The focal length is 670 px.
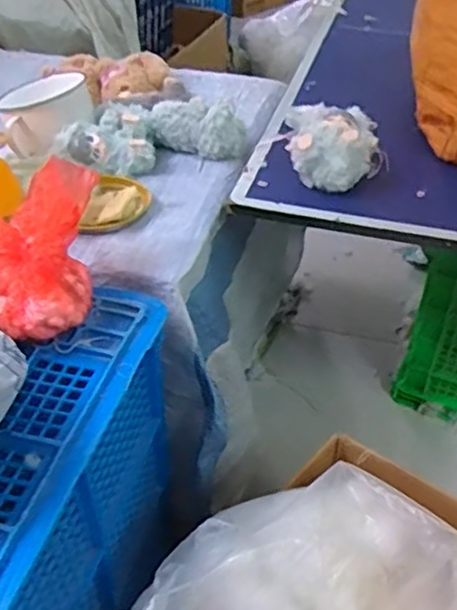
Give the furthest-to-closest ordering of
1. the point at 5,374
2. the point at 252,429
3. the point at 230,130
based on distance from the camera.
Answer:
the point at 252,429 > the point at 230,130 > the point at 5,374

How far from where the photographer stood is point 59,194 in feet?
2.394

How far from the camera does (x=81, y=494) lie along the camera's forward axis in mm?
630

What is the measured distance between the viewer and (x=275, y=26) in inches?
93.35

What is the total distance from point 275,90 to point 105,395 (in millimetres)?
790

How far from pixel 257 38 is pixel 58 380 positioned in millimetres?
2081

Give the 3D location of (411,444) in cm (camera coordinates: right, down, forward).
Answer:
(34.7, 26.8, 129.1)

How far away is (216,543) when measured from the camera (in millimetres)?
627

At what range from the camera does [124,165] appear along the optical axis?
0.979m

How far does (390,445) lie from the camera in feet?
4.263

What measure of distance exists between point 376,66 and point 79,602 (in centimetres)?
103.4

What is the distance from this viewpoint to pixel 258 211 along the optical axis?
878 millimetres

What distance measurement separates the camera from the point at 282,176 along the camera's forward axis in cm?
93.2

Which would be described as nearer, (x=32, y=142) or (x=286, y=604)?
(x=286, y=604)

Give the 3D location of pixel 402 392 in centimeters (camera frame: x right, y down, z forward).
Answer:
(34.2, 17.6, 134.5)

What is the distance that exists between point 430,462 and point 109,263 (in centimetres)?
75.0

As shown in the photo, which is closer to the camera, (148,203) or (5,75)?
(148,203)

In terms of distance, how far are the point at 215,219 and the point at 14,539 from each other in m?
0.511

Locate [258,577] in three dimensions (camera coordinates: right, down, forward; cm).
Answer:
(2.8, 26.0, 63.3)

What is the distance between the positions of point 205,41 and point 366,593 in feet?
6.046

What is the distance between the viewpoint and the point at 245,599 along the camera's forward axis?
61.0 cm

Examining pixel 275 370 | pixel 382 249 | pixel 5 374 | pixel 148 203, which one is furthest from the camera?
pixel 382 249
